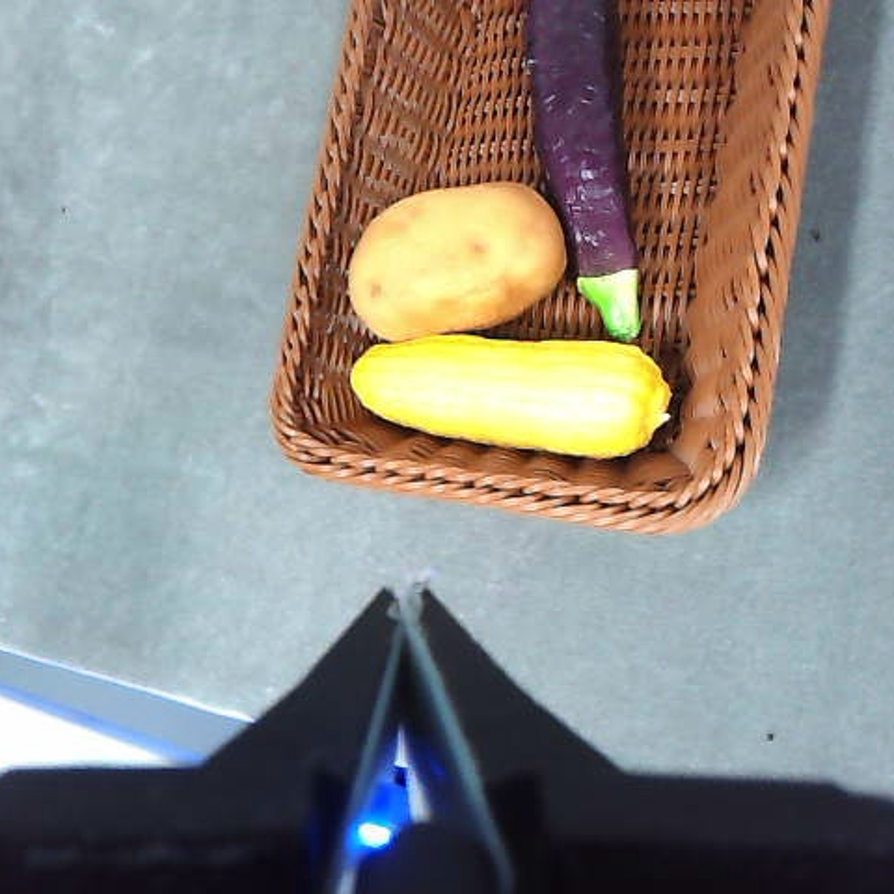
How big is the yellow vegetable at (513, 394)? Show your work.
Real size ~ 13.0 cm
Edge pixels: (352, 388), (666, 401)
Size in pixels = sqrt((666 - 352)**2 + (401 - 388)**2) = 314 px
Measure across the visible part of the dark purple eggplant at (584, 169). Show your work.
Real size ~ 3.1 cm
Edge pixels: (546, 173), (624, 166)
Size in pixels = sqrt((624 - 546)**2 + (173 - 166)**2) = 78 px
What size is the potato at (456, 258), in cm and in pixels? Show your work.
Real size ~ 8.8 cm
Edge pixels: (349, 275), (563, 243)
Size in pixels = sqrt((563 - 349)**2 + (275 - 243)**2) = 216 px
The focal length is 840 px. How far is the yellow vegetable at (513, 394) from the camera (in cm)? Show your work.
Depth = focal length * real size / size in pixels = 840 * 13.0 / 314 = 34.8 cm
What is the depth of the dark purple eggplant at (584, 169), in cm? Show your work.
Depth = focal length * real size / size in pixels = 840 * 3.1 / 78 = 33.4 cm
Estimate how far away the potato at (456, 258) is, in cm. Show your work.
Depth = focal length * real size / size in pixels = 840 * 8.8 / 216 = 34.2 cm
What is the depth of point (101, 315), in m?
0.48
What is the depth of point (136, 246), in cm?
47.9
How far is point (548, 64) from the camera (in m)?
0.35
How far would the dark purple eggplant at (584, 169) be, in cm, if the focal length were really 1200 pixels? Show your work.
Depth = focal length * real size / size in pixels = 1200 * 3.1 / 78 = 47.7 cm
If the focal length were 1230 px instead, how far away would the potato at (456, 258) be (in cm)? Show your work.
Depth = focal length * real size / size in pixels = 1230 * 8.8 / 216 = 50.1 cm
